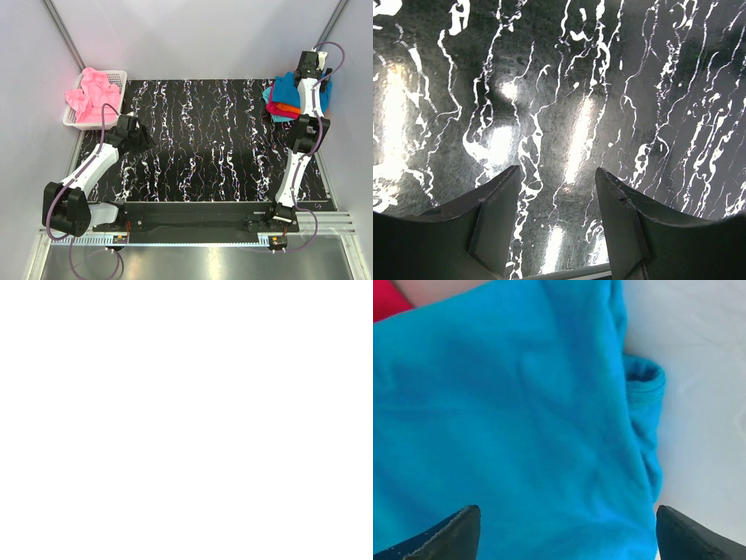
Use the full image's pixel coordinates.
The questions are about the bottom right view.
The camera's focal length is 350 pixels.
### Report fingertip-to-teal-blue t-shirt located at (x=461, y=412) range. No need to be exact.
4 inches

